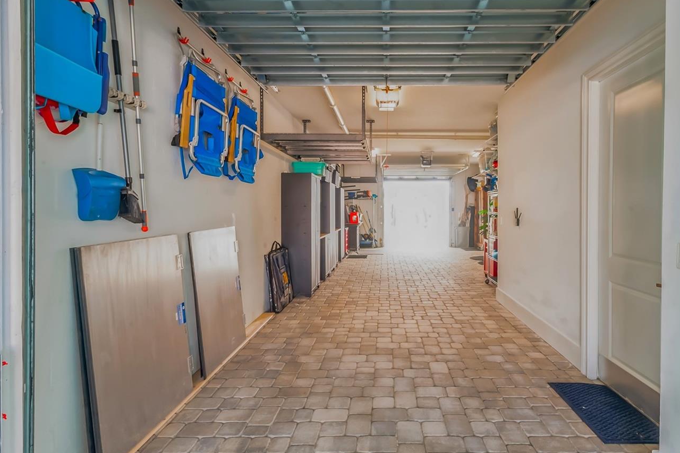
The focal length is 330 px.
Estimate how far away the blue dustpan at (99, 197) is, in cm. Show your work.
Edge pixels: (75, 185), (126, 185)
Physical span ≈ 25.2 cm
Span in pixels = 126 − 75 = 51 px
Distance from the camera = focal length × physical span / span in pixels = 330 × 25.2 / 51 = 163.1 cm
